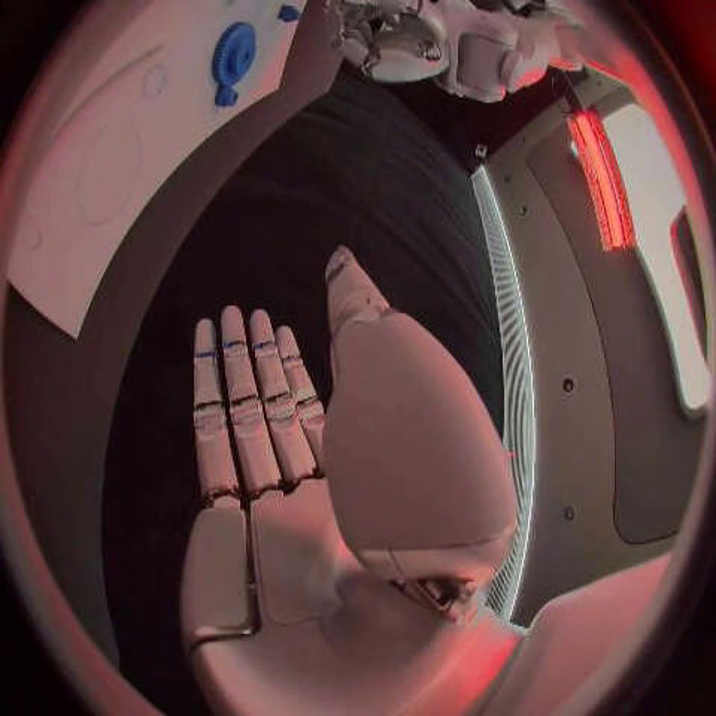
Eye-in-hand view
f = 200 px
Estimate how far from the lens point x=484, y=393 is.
approx. 93.4 cm
